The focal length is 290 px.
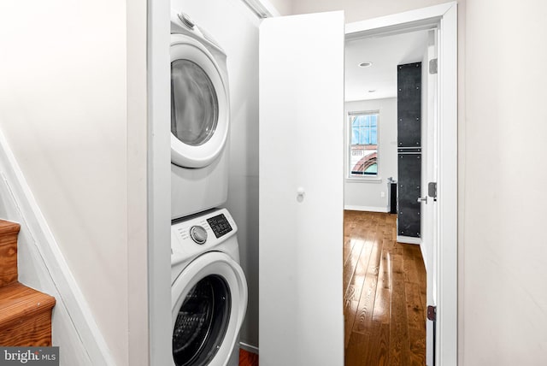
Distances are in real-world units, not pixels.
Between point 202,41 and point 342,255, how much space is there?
1192 millimetres

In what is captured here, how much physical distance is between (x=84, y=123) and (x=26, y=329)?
554mm

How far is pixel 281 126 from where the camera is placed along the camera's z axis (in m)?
1.56

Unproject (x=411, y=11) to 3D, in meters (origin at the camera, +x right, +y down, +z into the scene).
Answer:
(0.75, -0.94, 1.60)

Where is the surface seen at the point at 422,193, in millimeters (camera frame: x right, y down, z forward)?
(1974, 141, 3869)

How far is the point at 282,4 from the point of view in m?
1.85

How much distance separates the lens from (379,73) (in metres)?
4.63

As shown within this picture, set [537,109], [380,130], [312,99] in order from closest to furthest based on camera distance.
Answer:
[537,109], [312,99], [380,130]

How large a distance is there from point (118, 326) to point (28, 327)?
0.27m

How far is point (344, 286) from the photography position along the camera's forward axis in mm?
2771

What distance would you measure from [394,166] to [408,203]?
2.59 metres

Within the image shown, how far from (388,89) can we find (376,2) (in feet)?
14.5

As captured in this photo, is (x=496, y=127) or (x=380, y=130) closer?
(x=496, y=127)

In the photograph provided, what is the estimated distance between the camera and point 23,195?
895 mm

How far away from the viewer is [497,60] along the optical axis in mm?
957

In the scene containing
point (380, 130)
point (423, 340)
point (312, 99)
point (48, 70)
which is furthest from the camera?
point (380, 130)

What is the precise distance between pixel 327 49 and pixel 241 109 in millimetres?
597

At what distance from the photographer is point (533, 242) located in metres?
0.69

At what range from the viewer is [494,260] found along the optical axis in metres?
0.98

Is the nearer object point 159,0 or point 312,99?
point 159,0

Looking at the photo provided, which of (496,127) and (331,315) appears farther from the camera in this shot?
(331,315)

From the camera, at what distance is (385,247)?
402 centimetres

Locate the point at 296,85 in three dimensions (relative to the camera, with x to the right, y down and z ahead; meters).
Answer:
(0.12, -0.51, 1.53)
